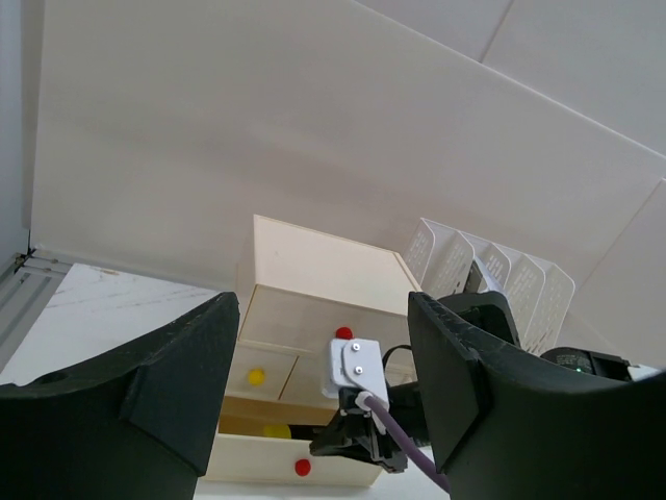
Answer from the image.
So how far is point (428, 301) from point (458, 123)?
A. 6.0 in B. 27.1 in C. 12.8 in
B
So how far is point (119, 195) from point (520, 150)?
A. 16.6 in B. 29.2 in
B
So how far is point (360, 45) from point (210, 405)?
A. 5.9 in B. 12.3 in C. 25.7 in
C
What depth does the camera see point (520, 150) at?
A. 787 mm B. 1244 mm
A
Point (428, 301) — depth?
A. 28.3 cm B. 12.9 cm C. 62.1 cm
B
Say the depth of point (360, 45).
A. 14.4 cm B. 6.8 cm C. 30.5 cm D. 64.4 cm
D
